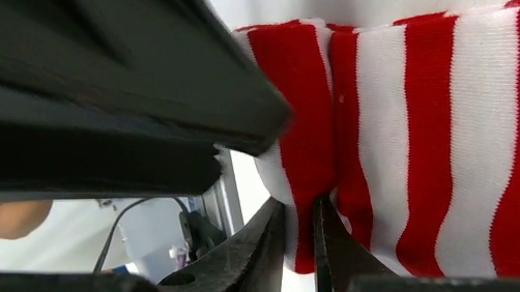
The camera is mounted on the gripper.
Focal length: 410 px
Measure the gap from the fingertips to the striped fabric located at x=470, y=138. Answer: 0.074 metres
